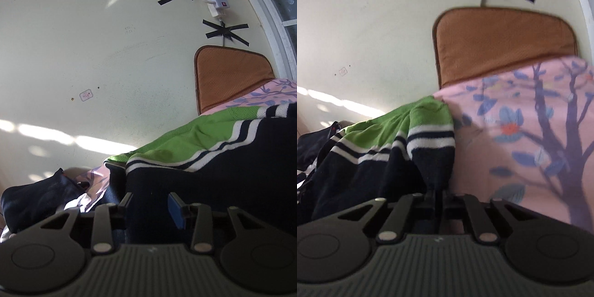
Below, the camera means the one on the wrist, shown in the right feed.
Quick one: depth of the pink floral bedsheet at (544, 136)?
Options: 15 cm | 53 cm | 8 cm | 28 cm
15 cm
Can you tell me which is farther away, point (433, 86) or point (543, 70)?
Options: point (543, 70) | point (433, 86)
point (433, 86)
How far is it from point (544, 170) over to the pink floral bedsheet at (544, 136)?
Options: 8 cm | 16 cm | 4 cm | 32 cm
4 cm
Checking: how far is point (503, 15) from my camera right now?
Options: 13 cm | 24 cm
24 cm
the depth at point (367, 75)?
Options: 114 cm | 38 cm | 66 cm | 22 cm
38 cm
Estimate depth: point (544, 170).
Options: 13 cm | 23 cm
13 cm
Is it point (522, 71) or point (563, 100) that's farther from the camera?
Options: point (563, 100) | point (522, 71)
point (522, 71)
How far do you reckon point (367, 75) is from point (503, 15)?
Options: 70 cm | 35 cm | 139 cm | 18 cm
35 cm
